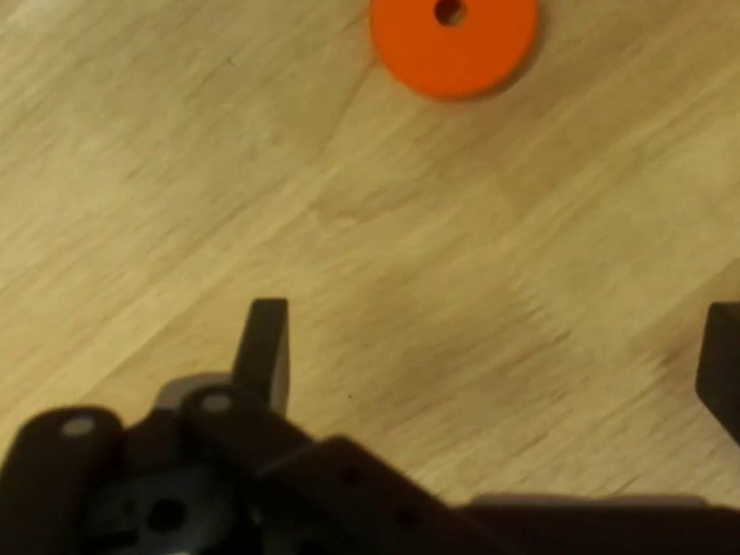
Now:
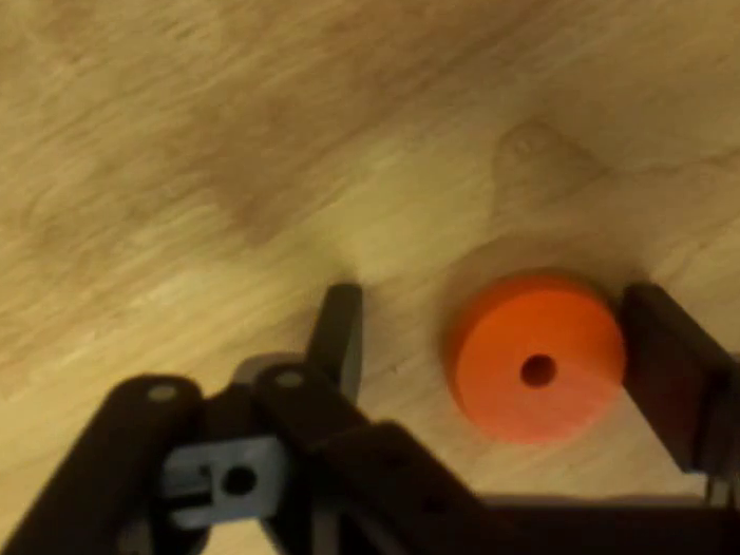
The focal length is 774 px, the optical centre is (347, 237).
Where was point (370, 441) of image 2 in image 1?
on the gripper
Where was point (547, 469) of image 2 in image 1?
[392, 147]
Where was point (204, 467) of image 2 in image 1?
on the gripper
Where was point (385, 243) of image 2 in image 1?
out of view
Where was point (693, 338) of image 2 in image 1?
on the gripper
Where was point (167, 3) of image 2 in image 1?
out of view
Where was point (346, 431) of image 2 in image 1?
on the gripper
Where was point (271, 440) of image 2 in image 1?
on the gripper
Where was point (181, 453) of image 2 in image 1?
on the gripper
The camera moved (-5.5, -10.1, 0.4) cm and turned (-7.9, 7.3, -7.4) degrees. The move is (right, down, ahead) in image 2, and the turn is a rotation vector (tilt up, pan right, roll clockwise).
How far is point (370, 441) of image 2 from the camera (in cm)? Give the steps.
Same point in image 1: it moves with the camera, so can't triangulate
Depth by eye ≈ 9.8 cm
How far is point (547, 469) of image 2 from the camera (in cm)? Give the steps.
Same point in image 1: (392, 147)
Lens distortion: small
Without the rotation = (392, 147) rotated by (7.9, -7.3, 7.4) degrees = (312, 37)
Parallax in y = 37 - 469 = -432 px
Pixels from centre = 37 - 237 = -200 px
Depth = (focal length × move down - pixels from centre × move ahead) / parallax = (774 × (-10.1) - (-200) × 0.4) / (-432) = (-7817.4 - (-80)) / (-432) = -7737.4 / (-432) = 17.9 cm
